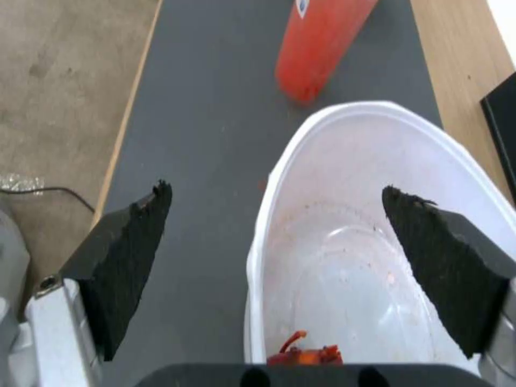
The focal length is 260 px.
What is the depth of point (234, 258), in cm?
22.0
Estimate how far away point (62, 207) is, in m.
0.862
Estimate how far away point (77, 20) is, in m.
1.113
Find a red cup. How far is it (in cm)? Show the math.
Position in the image: (322, 43)
Edges: (288, 20), (344, 55)
Size in the image = √((344 − 288)² + (55 − 20)²) = 66 px
True size ≈ 6.2 cm
Depth = focal length × true size / size in the image = 260 × 6.2 / 66 = 24.4 cm
